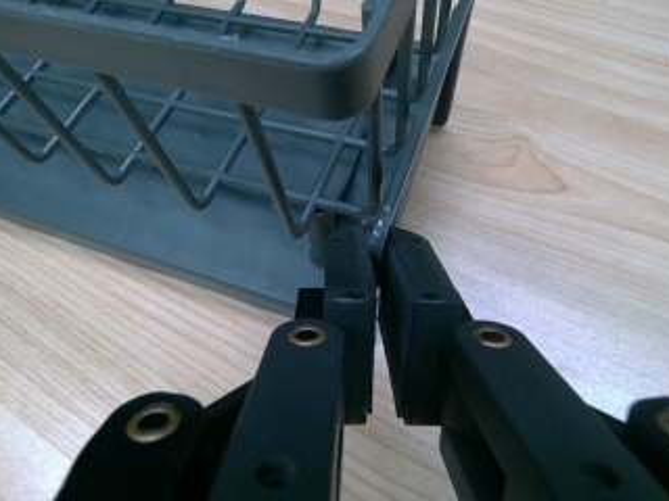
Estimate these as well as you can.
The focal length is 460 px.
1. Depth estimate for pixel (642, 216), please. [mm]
154
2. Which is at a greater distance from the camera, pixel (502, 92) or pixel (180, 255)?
pixel (502, 92)
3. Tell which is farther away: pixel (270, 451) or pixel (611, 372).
pixel (611, 372)
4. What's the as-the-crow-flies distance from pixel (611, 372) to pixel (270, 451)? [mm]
122
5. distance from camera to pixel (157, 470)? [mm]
50
